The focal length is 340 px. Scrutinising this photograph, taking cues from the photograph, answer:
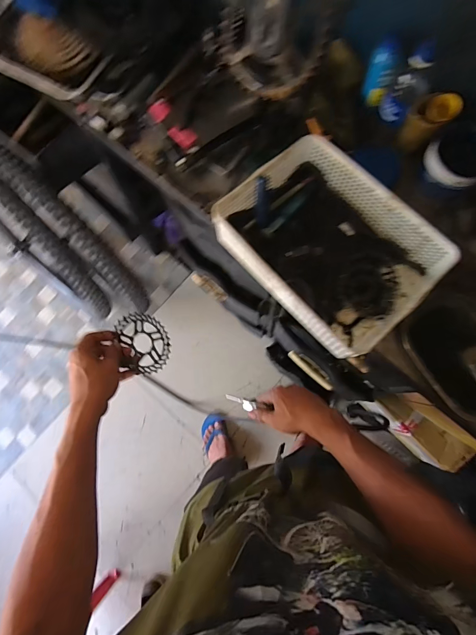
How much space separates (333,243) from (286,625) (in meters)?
0.53

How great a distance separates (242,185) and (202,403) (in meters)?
1.02

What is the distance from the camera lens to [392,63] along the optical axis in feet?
1.86

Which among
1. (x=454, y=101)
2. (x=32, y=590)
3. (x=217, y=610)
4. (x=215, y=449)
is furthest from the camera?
(x=215, y=449)

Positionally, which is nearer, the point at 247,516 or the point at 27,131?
the point at 247,516

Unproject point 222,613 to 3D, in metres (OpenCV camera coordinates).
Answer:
(-0.010, 0.203, 0.234)

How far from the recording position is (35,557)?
1.176 ft

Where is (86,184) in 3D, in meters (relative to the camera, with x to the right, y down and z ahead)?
(-0.578, -0.508, 1.300)

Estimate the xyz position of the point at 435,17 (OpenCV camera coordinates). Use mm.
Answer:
(295, -449, 510)

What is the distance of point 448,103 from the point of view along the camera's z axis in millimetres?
563

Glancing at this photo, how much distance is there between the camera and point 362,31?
58.1 centimetres

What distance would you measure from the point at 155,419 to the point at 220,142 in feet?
3.64

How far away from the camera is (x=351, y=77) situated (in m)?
0.63

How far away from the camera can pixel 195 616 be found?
236mm

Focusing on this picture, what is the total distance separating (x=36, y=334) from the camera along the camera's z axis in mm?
1500

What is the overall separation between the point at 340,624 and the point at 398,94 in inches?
28.61

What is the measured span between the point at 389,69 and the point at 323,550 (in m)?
0.71

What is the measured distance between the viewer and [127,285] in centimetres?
103.7

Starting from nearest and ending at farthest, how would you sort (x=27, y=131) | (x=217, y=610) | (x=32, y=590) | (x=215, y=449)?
(x=217, y=610) → (x=32, y=590) → (x=27, y=131) → (x=215, y=449)

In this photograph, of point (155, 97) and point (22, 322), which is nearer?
point (155, 97)

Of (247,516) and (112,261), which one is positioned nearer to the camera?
(247,516)

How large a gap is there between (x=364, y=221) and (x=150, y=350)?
0.45 metres

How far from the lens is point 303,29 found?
1.349 ft
